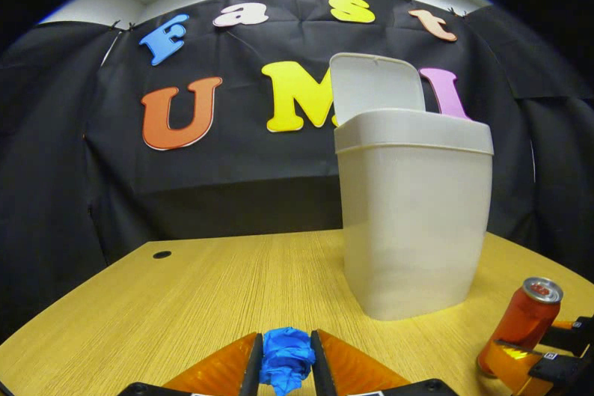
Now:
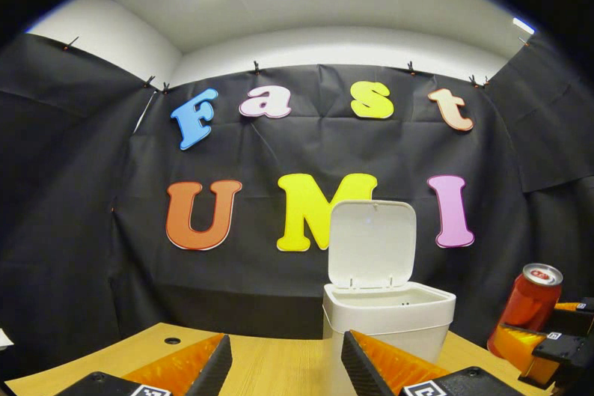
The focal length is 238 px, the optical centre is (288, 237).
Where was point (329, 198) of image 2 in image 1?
[318, 79]
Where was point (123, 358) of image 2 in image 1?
[112, 283]
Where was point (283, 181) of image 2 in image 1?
[267, 69]
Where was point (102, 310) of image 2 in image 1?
[85, 245]
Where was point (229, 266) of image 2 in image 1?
[215, 157]
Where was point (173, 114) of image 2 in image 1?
[142, 41]
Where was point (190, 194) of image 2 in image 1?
[166, 98]
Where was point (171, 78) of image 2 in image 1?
[137, 20]
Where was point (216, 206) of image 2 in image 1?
[196, 102]
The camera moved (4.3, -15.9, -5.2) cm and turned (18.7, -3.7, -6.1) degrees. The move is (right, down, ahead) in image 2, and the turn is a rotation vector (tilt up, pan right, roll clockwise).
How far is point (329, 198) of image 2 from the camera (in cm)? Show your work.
In image 1: (318, 79)
Lens distortion: too large to triangulate
Depth ≈ 75.7 cm
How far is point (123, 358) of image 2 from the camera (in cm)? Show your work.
In image 1: (112, 283)
Lens distortion: too large to triangulate
Depth ≈ 42.5 cm
